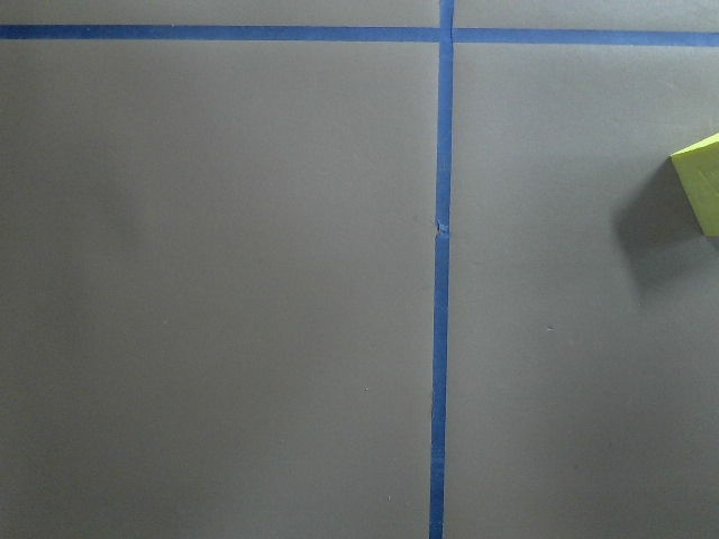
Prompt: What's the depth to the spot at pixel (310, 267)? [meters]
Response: 0.365 m.

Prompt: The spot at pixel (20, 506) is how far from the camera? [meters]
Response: Close to 0.374 m.

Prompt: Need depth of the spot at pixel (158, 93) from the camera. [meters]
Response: Somewhere near 0.360 m.

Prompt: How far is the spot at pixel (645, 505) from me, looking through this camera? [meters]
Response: About 0.373 m from the camera.

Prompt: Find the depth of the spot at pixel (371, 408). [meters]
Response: I'd estimate 0.370 m.

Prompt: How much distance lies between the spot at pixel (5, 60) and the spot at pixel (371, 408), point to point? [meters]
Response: Roughly 0.351 m in a straight line.

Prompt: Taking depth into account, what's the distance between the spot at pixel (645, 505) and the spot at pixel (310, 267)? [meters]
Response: My estimate is 0.294 m.

